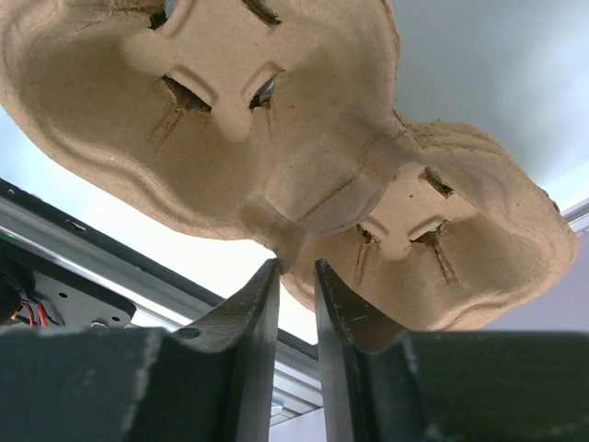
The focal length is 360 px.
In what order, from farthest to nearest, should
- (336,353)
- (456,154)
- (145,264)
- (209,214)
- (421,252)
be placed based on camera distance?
(145,264) > (421,252) > (209,214) > (456,154) > (336,353)

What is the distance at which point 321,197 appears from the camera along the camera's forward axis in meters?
0.121

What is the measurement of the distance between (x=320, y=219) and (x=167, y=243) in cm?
13.7

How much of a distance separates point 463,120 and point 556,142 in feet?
0.153

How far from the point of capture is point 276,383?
34.3 centimetres

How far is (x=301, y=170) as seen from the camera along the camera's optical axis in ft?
0.389

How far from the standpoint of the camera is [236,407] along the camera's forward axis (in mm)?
62

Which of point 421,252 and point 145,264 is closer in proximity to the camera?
point 421,252

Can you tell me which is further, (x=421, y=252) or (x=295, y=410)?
(x=295, y=410)

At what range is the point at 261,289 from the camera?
105 millimetres

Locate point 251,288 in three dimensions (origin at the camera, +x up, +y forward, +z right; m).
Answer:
(-0.019, 0.107, -0.014)

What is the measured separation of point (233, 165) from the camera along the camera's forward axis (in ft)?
0.461

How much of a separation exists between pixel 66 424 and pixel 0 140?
8.54 inches

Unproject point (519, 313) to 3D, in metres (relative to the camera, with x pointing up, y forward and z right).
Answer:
(-0.065, 0.257, 0.159)

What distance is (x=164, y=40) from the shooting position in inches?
4.94

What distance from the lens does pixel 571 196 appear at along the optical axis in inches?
7.32

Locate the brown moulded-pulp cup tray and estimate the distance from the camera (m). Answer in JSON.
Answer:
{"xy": [276, 138], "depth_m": 0.123}

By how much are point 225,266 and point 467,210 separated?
0.151 m
